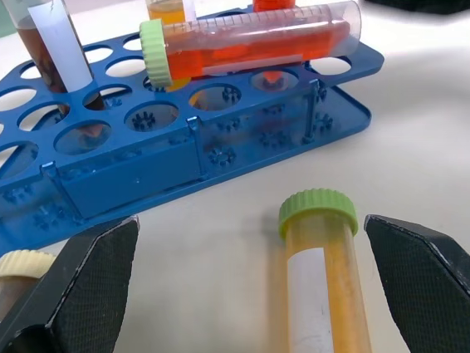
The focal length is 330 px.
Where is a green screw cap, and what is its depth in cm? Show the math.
Location: (152, 38)
Edges: (149, 21), (160, 86)
Apparent size = √((160 − 149)² + (86 − 21)²) = 66 px
Actual size ≈ 3.3 cm
Distance = focal length × actual size / apparent size = 330 × 3.3 / 66 = 16.5 cm
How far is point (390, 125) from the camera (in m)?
0.220
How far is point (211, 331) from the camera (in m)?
0.140
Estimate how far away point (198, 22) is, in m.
0.182
